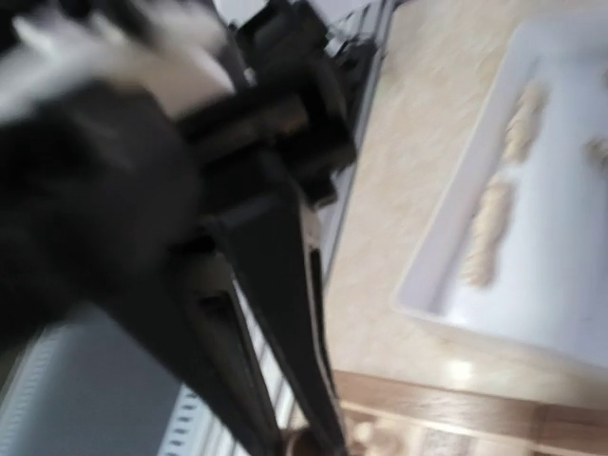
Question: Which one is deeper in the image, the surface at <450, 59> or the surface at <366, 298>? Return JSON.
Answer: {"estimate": "surface at <450, 59>"}

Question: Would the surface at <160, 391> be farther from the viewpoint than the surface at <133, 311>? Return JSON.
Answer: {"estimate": true}

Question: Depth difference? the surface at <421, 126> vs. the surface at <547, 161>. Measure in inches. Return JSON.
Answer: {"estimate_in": 4.5}

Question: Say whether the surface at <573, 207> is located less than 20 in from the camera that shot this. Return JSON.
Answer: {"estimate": true}

